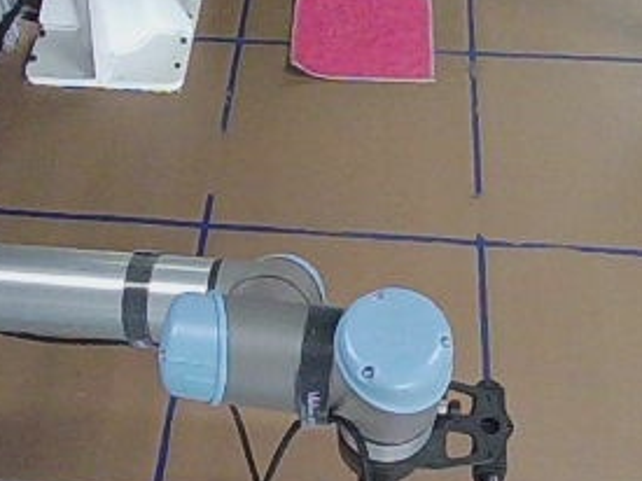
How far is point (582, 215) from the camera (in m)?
1.267
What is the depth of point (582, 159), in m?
1.331
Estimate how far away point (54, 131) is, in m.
1.352
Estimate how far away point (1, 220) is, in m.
1.259
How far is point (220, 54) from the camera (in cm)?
145.9
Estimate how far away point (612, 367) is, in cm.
112.2
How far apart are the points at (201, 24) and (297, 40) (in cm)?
17.1
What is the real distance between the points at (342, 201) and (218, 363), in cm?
73.7
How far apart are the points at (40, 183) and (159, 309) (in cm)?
68.9
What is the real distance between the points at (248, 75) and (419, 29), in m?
0.311
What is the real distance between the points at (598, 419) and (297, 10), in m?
0.870
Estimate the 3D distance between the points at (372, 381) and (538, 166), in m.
0.868
